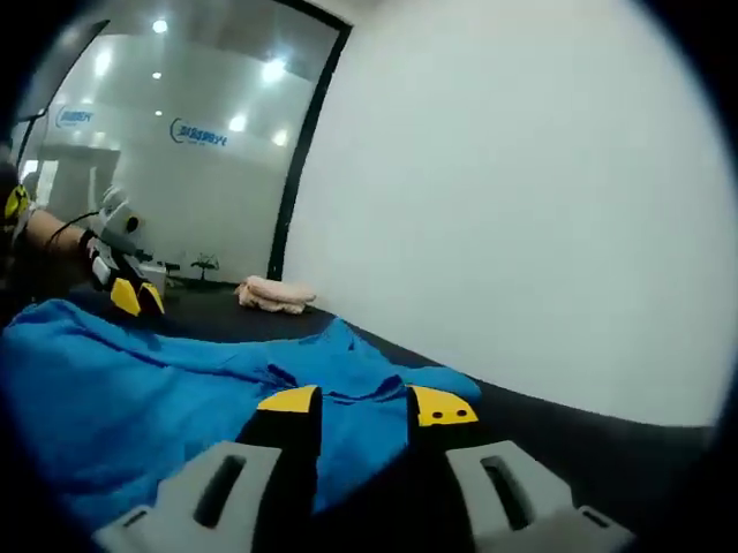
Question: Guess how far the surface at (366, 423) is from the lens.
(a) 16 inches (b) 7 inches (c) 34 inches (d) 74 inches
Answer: (b) 7 inches

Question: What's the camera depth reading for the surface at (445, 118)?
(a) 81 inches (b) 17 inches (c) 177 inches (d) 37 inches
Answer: (b) 17 inches

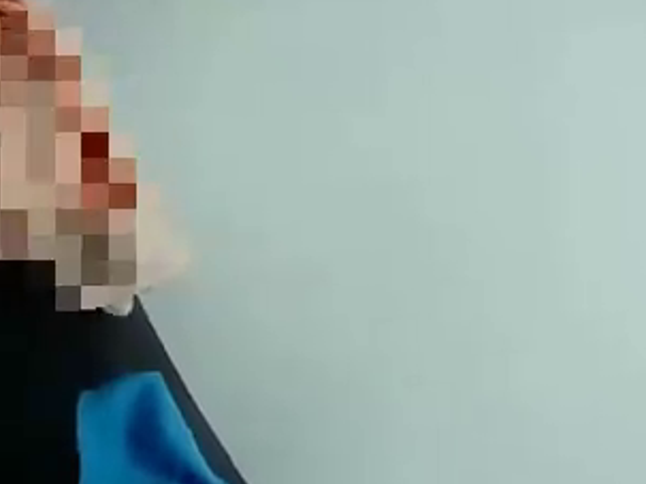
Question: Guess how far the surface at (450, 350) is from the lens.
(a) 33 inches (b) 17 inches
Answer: (b) 17 inches

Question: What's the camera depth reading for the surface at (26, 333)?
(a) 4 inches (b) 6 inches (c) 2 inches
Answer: (b) 6 inches

